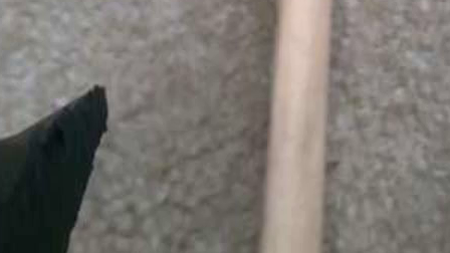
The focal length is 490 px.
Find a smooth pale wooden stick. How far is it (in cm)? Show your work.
Location: (296, 77)
Edges: (272, 82), (327, 84)
Size in pixels = √((327 - 272)² + (84 - 82)²) = 55 px
True size ≈ 1.3 cm
Distance = focal length × true size / size in pixels = 490 × 1.3 / 55 = 11.6 cm
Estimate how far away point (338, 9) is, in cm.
13.0
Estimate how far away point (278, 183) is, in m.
0.110
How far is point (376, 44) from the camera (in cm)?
12.7
